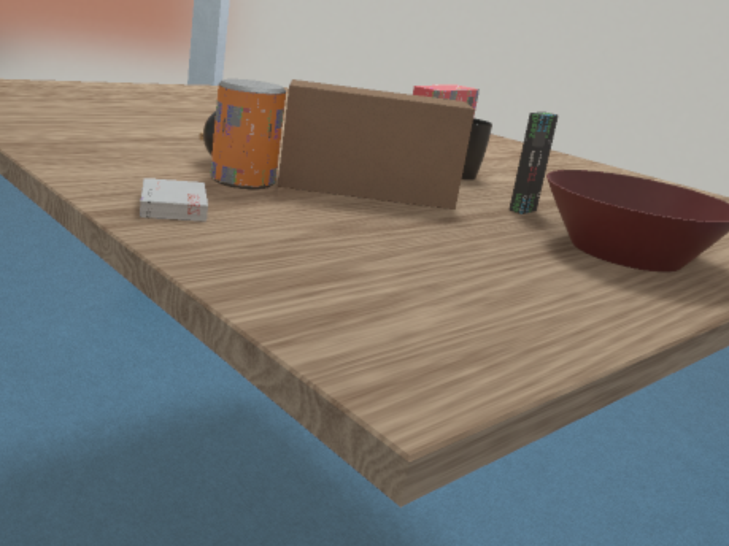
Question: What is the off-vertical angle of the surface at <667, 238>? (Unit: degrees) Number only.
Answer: 31

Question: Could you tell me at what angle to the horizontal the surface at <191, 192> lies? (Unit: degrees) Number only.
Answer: 0

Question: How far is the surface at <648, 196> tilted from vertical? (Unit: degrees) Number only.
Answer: 31

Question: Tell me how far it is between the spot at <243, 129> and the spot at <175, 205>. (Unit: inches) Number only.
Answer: 5.8

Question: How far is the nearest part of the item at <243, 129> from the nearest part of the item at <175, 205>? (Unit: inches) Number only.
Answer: 2.2

